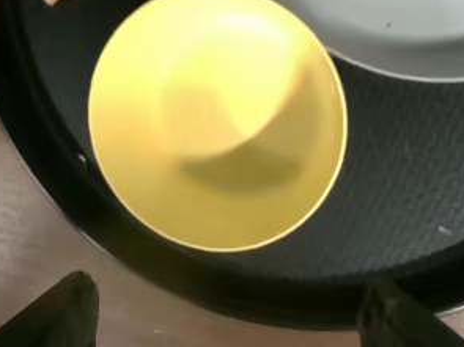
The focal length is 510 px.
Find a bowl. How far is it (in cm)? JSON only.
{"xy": [217, 115], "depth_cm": 27.4}
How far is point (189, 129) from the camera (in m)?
0.28
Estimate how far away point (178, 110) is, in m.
0.28
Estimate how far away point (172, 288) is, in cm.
28.0
